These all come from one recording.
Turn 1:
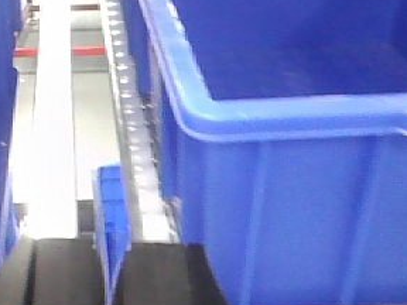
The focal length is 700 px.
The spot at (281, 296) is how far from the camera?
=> 48.6 centimeters
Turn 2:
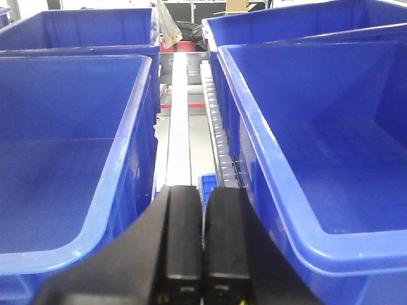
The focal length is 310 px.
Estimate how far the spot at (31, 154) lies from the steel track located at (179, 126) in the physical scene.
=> 28.0 centimeters
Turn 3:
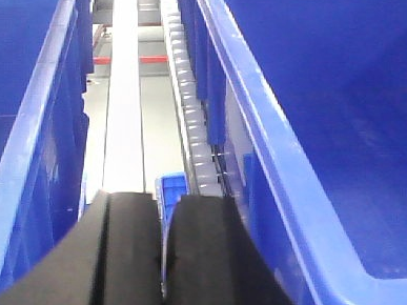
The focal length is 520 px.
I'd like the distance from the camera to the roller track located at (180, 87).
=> 70.2 centimeters
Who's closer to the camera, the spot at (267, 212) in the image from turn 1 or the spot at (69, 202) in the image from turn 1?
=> the spot at (267, 212) in the image from turn 1
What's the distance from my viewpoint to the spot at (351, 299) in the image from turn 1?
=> 49.4 centimeters
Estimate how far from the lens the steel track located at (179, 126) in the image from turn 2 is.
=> 65.6 centimeters
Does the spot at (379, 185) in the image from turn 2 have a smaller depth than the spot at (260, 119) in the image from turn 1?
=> no
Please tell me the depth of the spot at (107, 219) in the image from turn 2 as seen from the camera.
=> 21.0 centimeters
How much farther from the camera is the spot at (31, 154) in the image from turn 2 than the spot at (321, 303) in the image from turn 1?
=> 8.1 centimeters
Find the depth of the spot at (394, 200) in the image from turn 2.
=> 45.9 centimeters
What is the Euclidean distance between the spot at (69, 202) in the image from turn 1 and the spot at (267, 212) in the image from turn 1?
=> 15.8 centimeters
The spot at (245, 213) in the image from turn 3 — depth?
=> 36.3 centimeters
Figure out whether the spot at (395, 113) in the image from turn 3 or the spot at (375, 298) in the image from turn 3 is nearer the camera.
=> the spot at (375, 298) in the image from turn 3
